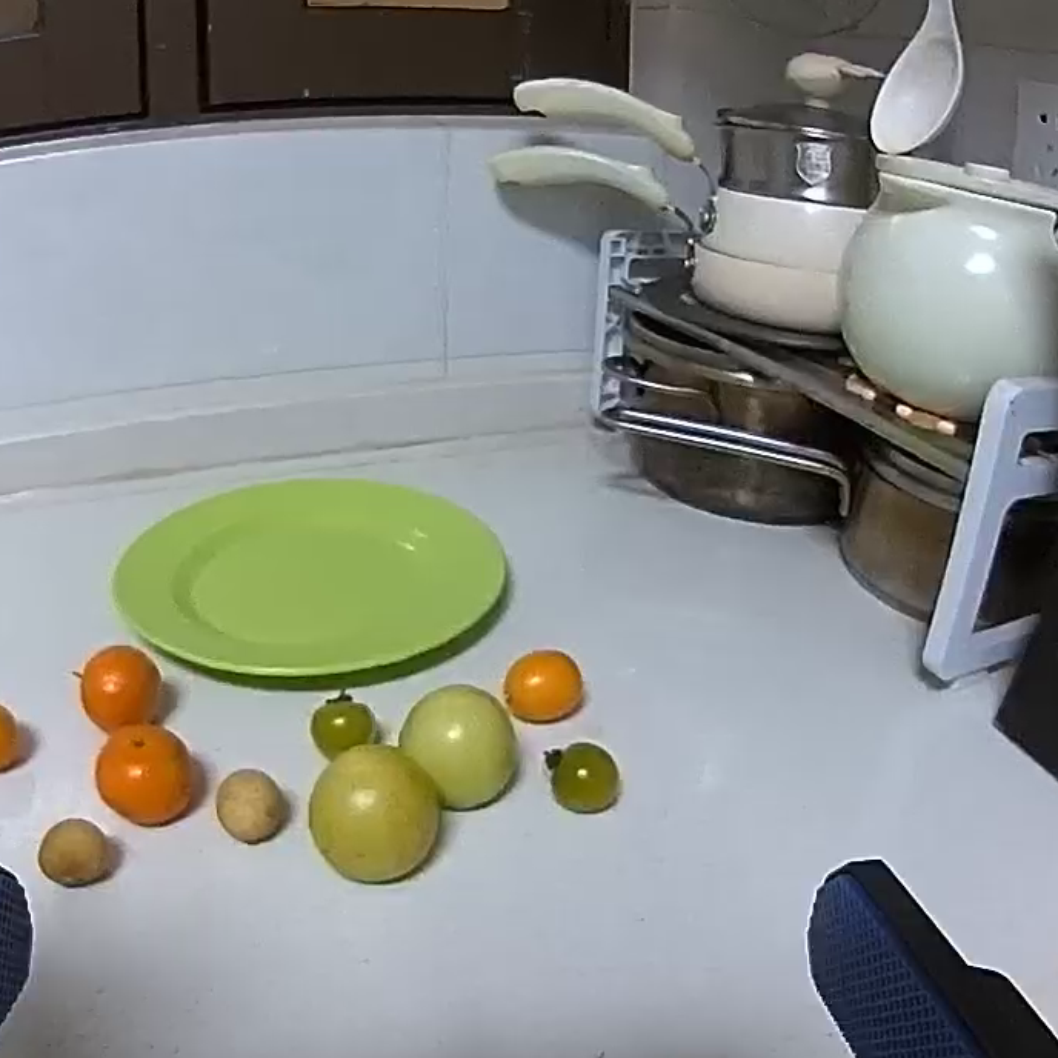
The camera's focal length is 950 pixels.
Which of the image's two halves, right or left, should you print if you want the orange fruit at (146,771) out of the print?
right

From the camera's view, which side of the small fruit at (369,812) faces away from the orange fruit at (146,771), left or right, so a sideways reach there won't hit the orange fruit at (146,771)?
right

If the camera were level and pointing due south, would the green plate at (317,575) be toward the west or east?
east

